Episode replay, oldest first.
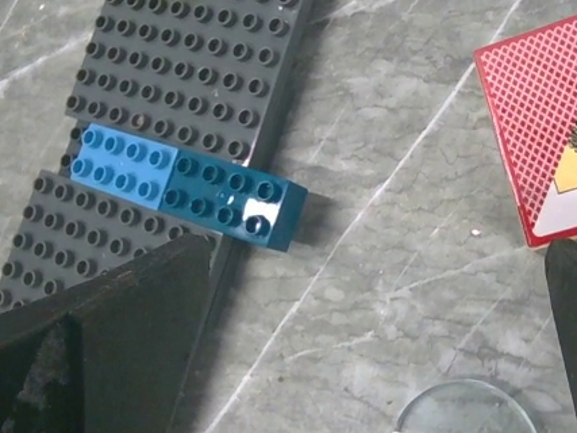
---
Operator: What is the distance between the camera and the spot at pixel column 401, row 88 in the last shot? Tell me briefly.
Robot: It's 28.0 centimeters away.
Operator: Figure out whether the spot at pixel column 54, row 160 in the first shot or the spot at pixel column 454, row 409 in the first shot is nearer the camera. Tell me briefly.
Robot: The closer one is the spot at pixel column 454, row 409 in the first shot.
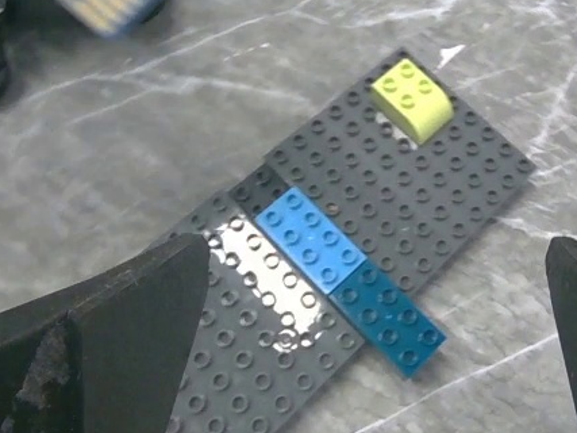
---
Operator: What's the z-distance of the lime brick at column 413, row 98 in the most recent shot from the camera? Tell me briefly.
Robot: Its depth is about 36.2 centimeters.
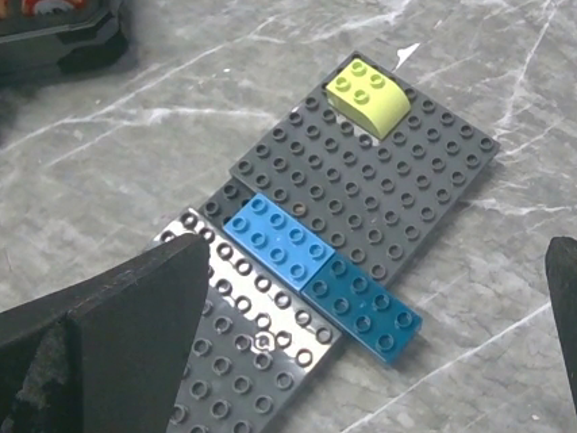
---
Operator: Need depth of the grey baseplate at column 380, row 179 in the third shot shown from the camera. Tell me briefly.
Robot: Roughly 37.3 centimeters.
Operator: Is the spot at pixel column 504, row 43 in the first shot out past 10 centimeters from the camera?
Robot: Yes
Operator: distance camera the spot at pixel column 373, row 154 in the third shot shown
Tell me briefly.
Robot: It's 38.1 centimeters away.
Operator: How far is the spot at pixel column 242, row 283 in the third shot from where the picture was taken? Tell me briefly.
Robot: Its depth is about 35.8 centimeters.
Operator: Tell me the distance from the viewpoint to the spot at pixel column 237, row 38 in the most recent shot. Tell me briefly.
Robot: Roughly 46.4 centimeters from the viewpoint.
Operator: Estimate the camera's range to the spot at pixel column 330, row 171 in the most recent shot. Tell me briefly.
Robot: Maybe 38.0 centimeters.
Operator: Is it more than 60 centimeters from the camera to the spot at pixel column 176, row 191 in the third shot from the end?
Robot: No
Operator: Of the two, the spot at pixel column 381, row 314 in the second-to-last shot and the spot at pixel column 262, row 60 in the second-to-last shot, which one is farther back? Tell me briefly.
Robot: That would be the spot at pixel column 262, row 60 in the second-to-last shot.
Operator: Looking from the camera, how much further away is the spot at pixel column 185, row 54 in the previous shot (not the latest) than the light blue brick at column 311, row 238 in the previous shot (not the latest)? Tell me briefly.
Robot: About 8.0 centimeters further away.
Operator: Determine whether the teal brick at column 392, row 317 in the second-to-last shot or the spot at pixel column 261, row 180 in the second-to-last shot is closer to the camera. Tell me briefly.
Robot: That's the teal brick at column 392, row 317 in the second-to-last shot.
